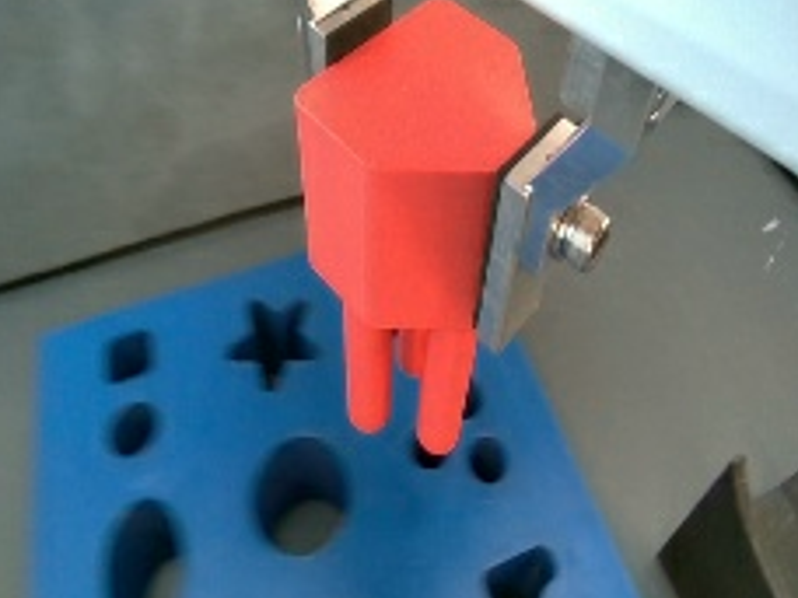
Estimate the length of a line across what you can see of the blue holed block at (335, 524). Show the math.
Actual size ≈ 23.6 cm
Edge pixels: (36, 524), (603, 524)
Size in pixels = 603 - 36 = 567 px
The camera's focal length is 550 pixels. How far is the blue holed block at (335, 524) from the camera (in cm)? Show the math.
Depth = focal length * actual size / size in pixels = 550 * 23.6 / 567 = 22.9 cm
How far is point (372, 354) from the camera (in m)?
0.169
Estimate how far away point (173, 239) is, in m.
0.372
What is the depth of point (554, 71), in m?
0.452
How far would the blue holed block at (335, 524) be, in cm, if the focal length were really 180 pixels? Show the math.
Depth = focal length * actual size / size in pixels = 180 * 23.6 / 567 = 7.5 cm
